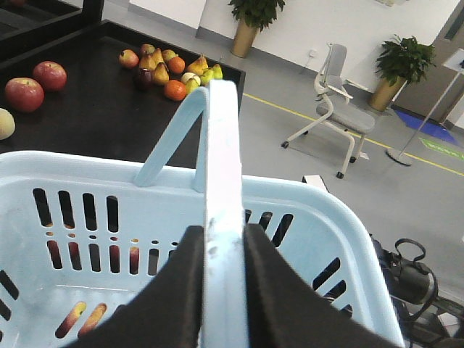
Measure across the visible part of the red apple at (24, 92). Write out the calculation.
Actual size: about 9.1 cm
Opposite edges: (24, 77), (24, 112)
Size in the image = 112 - 77 = 35 px
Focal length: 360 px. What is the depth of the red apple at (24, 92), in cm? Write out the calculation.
Distance = focal length * actual size / size in the image = 360 * 9.1 / 35 = 93.6 cm
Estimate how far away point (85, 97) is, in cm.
117.8
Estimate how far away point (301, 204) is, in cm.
25.4
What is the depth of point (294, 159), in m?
3.112
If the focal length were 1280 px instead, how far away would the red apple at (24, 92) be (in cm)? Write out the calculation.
Distance = focal length * actual size / size in the image = 1280 * 9.1 / 35 = 332.8 cm
